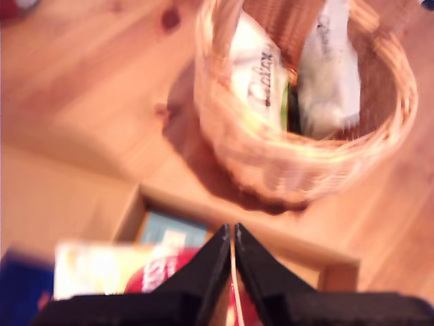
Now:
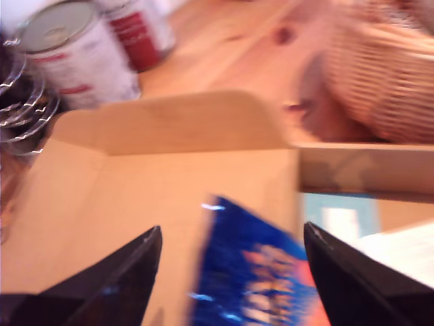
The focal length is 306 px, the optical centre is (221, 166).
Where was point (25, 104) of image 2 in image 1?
out of view
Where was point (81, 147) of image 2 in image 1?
out of view
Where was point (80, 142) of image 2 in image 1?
out of view
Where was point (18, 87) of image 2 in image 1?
out of view
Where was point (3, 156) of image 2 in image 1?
out of view
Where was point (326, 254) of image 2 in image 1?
on the gripper
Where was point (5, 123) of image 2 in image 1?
out of view
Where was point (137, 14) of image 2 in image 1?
out of view
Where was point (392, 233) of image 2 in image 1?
hidden
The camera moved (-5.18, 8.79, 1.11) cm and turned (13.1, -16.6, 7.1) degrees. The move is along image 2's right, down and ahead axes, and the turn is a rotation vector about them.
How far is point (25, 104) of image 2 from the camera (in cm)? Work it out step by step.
In image 1: out of view, so can't triangulate
Depth by eye: about 36.3 cm
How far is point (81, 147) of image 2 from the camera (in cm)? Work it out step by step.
In image 1: out of view, so can't triangulate
Depth by eye: about 31.5 cm
